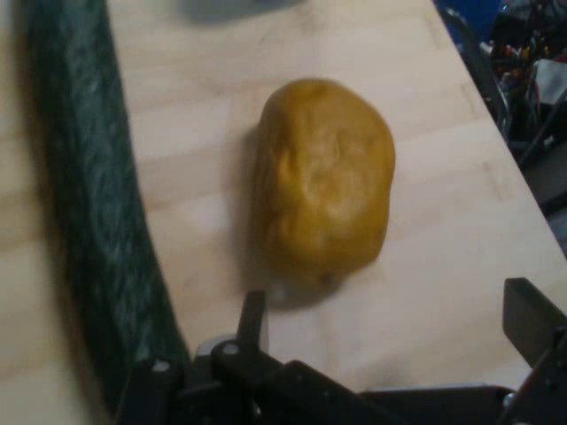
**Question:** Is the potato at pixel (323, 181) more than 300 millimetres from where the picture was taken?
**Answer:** No

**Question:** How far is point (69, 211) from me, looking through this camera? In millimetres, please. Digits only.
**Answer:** 212

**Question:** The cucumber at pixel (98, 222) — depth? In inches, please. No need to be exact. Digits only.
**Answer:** 8

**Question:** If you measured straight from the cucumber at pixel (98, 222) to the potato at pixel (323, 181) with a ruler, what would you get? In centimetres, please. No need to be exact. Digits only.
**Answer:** 9

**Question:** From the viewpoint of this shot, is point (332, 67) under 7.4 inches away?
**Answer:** No

